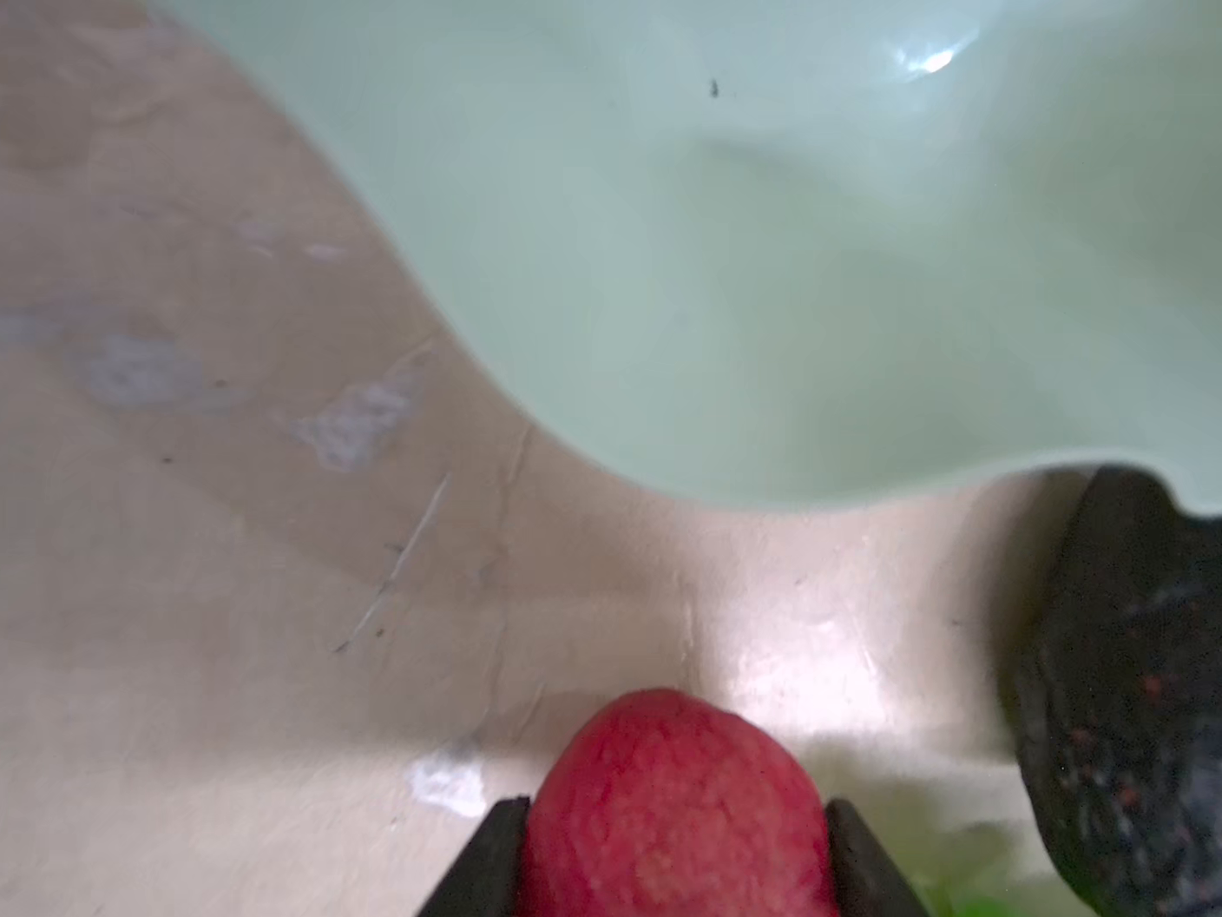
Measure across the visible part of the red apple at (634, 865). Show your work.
Real size ≈ 4.2 cm
Opposite edges: (522, 865), (829, 865)
Size in pixels = 829 - 522 = 307 px
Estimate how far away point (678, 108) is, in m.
0.104
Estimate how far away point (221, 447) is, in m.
0.108
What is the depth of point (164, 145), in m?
0.099
